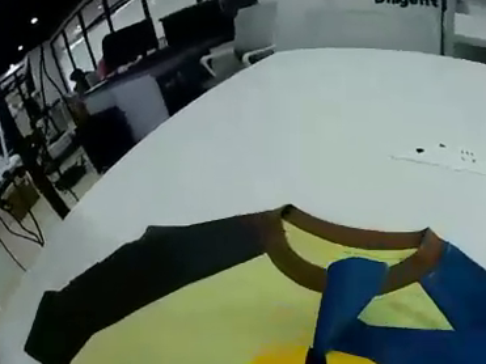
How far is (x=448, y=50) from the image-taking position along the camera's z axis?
1.26m

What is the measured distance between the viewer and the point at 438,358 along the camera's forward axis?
0.345 ft

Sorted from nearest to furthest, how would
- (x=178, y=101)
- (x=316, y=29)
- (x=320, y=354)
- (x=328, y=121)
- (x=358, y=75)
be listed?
(x=320, y=354), (x=328, y=121), (x=358, y=75), (x=316, y=29), (x=178, y=101)

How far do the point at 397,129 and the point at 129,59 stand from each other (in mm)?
2677

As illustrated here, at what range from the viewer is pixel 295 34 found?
212.3 centimetres

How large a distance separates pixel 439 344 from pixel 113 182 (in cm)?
46.4

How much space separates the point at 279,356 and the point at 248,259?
4.89 inches

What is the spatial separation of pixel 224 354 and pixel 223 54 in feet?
7.18

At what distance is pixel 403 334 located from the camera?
0.413ft

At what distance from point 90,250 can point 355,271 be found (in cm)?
31.0

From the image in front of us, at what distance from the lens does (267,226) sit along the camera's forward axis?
0.23 meters

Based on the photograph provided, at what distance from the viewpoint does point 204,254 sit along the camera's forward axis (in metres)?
0.23

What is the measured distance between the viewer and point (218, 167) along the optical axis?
0.35 metres

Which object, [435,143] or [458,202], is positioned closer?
[458,202]

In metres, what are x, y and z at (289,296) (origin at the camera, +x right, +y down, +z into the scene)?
(0.030, 0.078, 0.175)

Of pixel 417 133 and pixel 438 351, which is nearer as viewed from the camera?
pixel 438 351

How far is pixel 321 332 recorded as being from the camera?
3.96 inches

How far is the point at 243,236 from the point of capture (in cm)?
23.4

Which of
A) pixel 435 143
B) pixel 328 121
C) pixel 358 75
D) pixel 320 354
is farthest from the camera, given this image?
pixel 358 75

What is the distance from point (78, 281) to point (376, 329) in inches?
11.45

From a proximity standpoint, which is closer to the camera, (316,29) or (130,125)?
(316,29)

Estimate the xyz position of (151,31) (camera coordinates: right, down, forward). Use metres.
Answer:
(-1.012, -1.540, 2.418)

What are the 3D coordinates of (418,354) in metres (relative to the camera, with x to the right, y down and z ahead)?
(0.097, 0.099, 0.112)
